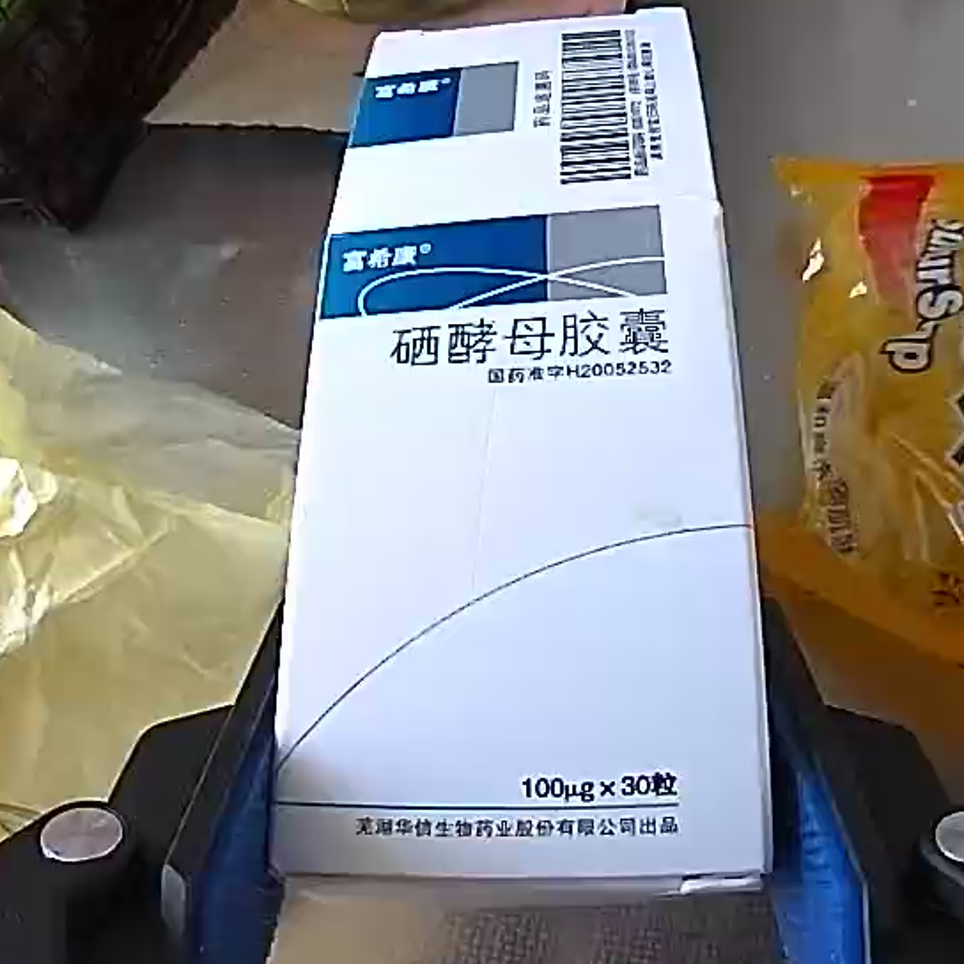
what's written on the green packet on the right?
It's yellow-orange, not green; part of the text reads "dpis" or similar, cut off.
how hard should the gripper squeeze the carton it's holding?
Grip it lightly by the sides, since thin cardboard can crush.
width of the white medicine box located at (528, 475)?
4 cm
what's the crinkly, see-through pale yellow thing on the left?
a thin plastic bag
